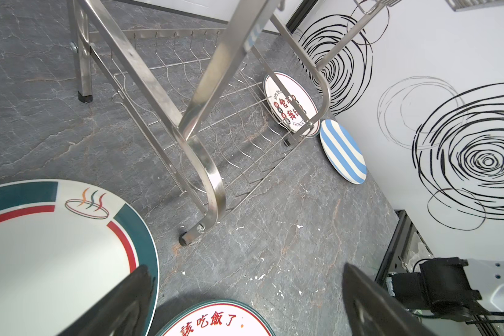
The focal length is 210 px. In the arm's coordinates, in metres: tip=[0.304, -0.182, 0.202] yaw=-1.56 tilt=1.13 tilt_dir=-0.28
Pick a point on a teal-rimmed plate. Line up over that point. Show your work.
Teal-rimmed plate: at (36, 256)
Spot straight below the gripper: (155, 291)
Offset right in the picture ≈ -0.114 m
Offset up in the picture ≈ 0.025 m
Picture right, in the arm's axes = (cos(yaw), sin(yaw)) = (cos(-1.56), sin(-1.56)) = (0.011, -1.000)
Picture up, in the arm's axes = (-sin(yaw), cos(yaw)) = (1.000, 0.011)
Move = offset right · picture right + offset up · picture up = -0.114 · (0.011, -1.000) + 0.025 · (1.000, 0.011) = (0.024, 0.114) m
Goal = tip + move = (0.304, -0.182) + (0.024, 0.114) = (0.328, -0.068) m
Length of the move = √(0.024² + 0.114²) = 0.116 m
Lined up before moving (within 0.02 m)? 0.116 ≥ 0.02, so no
